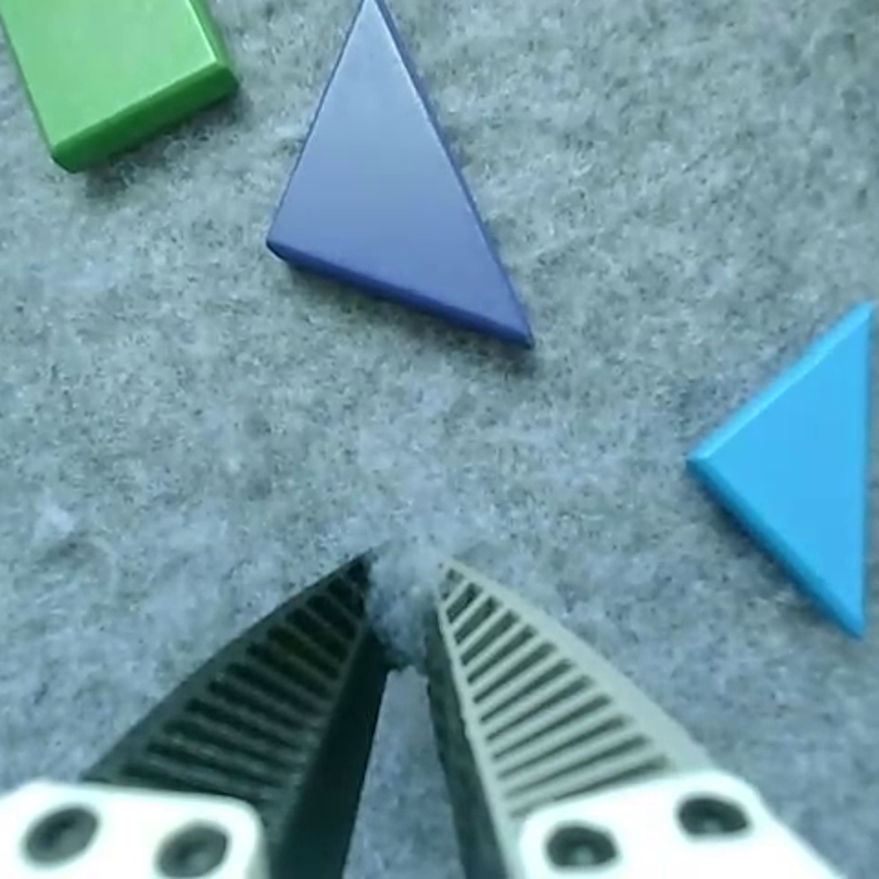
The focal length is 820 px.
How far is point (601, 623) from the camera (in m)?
0.128
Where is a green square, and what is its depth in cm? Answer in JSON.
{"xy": [114, 72], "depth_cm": 14.1}
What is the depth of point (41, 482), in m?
0.146
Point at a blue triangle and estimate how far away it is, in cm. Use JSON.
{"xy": [378, 215], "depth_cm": 13.1}
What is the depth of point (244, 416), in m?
0.141
